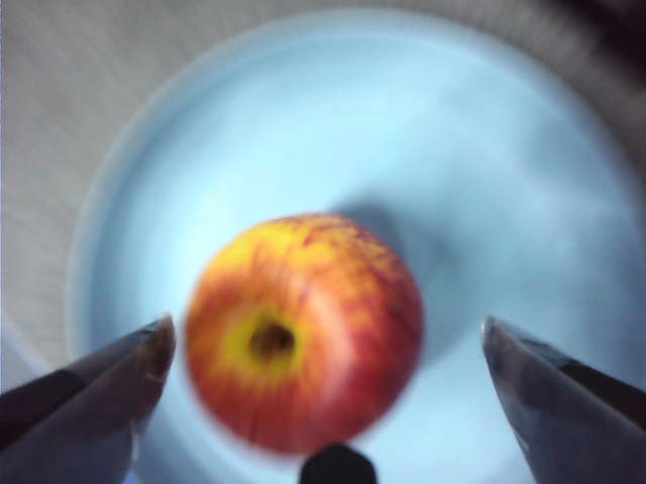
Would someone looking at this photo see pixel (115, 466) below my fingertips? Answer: Yes.
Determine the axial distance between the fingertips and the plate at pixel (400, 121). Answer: 5.5 centimetres along the approach axis.
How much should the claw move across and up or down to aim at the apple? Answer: 0.6 centimetres left and 1.5 centimetres up in the gripper's frame.
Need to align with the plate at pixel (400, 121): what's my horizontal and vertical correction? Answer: 2.5 centimetres right and 5.3 centimetres up, roughly.
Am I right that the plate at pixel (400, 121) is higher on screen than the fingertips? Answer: Yes.
